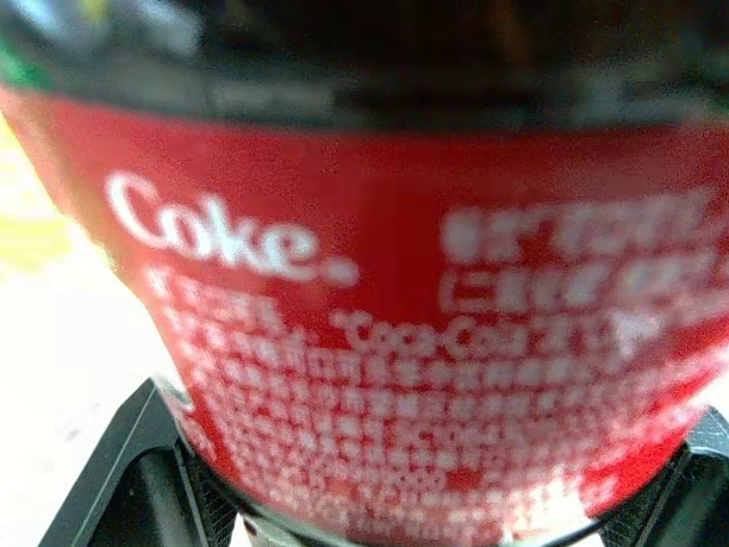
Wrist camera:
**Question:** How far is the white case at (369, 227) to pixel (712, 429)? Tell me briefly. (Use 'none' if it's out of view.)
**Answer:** none

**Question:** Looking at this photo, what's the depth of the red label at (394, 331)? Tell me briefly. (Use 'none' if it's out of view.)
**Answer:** The depth is 1.7 inches.

